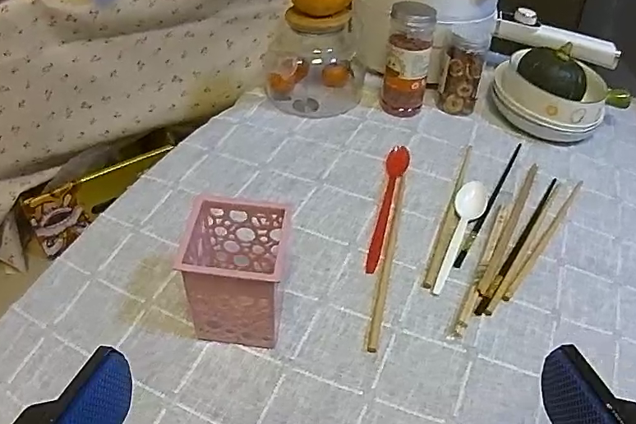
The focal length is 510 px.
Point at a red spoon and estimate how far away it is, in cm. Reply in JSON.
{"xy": [396, 163], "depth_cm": 59.5}
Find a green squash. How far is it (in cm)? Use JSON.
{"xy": [542, 66], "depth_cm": 61.9}
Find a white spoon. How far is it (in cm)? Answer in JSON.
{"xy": [469, 204], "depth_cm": 54.6}
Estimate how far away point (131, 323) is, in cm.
41.6
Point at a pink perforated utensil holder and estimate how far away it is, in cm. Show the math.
Pixel: (232, 251)
Endpoints: (221, 341), (239, 201)
Span in pixels = √((239 - 221)² + (341 - 201)²) = 141 px
True span ≈ 11.6 cm
Depth = focal length · true span / span in pixels = 510 · 11.6 / 141 = 42.0 cm
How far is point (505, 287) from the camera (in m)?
0.468
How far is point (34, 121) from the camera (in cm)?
67.1
